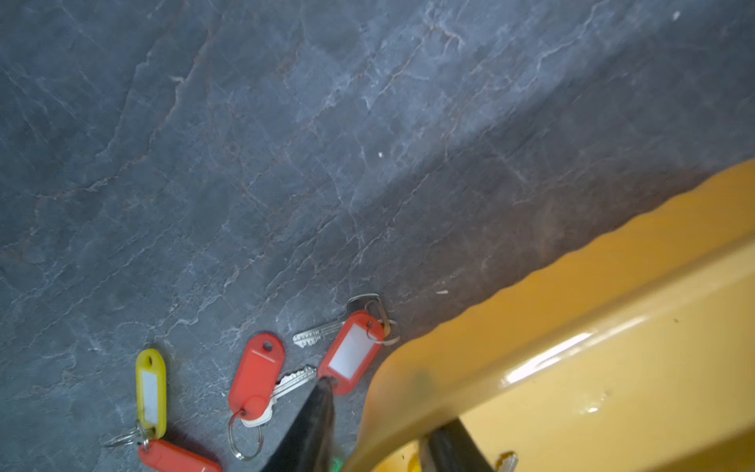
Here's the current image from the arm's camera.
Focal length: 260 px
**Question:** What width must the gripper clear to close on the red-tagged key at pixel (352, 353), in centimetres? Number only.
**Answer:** 2.2

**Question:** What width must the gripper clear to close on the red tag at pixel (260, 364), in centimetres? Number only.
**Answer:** 2.2

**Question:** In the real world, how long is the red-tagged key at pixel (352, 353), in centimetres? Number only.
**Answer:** 3.8

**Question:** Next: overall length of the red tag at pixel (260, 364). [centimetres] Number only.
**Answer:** 4.4

